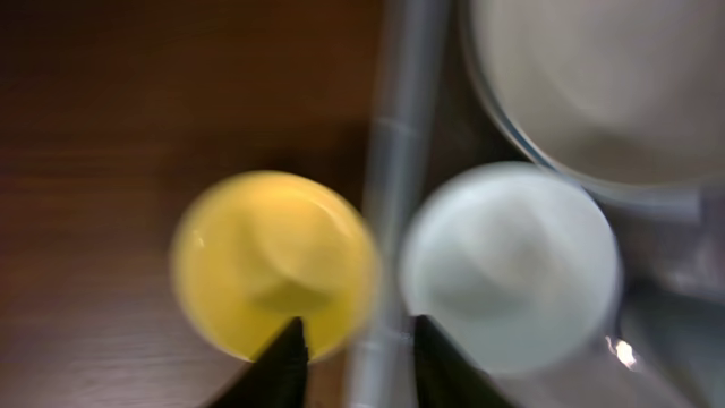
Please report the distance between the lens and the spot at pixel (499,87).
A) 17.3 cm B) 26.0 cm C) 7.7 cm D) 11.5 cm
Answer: B
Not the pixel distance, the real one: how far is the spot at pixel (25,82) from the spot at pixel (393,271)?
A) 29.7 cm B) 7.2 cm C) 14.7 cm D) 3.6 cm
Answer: A
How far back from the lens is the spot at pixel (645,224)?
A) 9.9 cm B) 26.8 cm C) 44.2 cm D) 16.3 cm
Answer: B
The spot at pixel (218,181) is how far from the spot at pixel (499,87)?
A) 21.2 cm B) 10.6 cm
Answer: A
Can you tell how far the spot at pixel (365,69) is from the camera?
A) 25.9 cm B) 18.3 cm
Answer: A
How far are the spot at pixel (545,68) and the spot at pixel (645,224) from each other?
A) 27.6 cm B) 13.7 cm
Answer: B
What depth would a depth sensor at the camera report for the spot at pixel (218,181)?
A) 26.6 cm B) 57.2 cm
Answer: A
